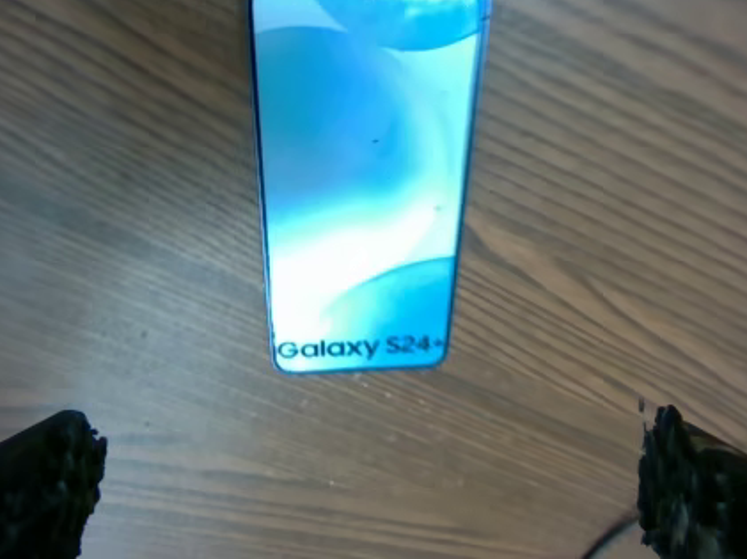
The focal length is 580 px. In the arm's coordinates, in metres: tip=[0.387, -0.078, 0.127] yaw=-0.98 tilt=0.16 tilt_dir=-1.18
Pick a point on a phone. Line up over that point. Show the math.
Phone: at (366, 36)
Spot straight below the gripper: (322, 171)
Offset right in the image: about 0.015 m
Offset up in the image: about 0.046 m
Image right, in the arm's axes = (cos(yaw), sin(yaw)) = (cos(-0.98), sin(-0.98)) = (0.557, -0.830)
Image up, in the arm's axes = (-sin(yaw), cos(yaw)) = (0.830, 0.557)
Move = offset right * image right + offset up * image up = 0.015 * (0.557, -0.830) + 0.046 * (0.830, 0.557) = (0.047, 0.013) m
Goal = tip + move = (0.387, -0.078) + (0.047, 0.013) = (0.434, -0.065) m
Distance to move = sqrt(0.047^2 + 0.013^2) = 0.049 m
Lined up before the move (within 0.02 m)? 0.049 >= 0.02, so no
